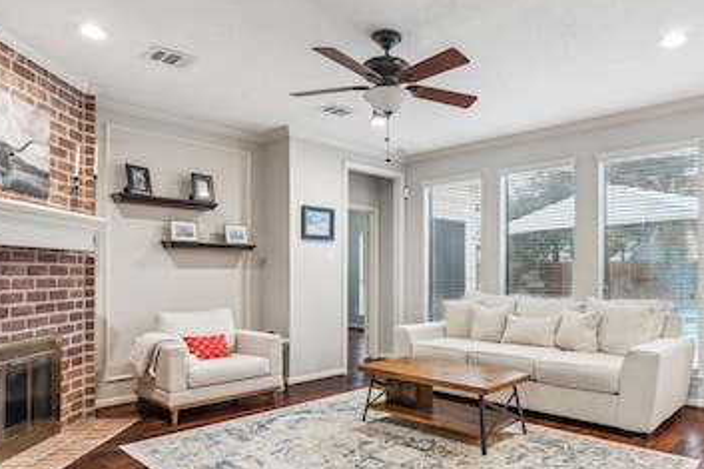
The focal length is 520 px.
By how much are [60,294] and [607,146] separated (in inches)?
188

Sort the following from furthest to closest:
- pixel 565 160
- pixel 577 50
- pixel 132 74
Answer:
1. pixel 565 160
2. pixel 132 74
3. pixel 577 50

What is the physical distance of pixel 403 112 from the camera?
4.85 m

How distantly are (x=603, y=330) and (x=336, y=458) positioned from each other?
2463 millimetres

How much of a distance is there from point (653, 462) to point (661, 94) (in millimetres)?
2900

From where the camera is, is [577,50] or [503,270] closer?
[577,50]

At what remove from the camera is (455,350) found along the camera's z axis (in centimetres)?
448

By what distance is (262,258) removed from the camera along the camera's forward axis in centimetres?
574

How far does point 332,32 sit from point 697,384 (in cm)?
396

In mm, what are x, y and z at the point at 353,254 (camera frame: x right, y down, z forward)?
(110, 392, 9520)

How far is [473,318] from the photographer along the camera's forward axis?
4991 mm

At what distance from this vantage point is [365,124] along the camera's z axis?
210 inches

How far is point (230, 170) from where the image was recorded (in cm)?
562

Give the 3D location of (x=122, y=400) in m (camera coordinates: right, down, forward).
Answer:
(-1.95, 1.46, 4.73)

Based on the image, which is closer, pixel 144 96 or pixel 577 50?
pixel 577 50

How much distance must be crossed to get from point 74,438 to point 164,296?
4.98 ft

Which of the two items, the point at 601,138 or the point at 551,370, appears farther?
the point at 601,138

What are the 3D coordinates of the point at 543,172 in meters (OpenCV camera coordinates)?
(2.05, -0.64, 5.33)

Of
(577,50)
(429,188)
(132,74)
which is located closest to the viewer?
(577,50)

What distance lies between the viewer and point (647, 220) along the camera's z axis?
14.6ft

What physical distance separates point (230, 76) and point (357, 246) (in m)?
5.68

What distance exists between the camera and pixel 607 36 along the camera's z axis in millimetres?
3146

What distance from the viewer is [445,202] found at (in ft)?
20.8
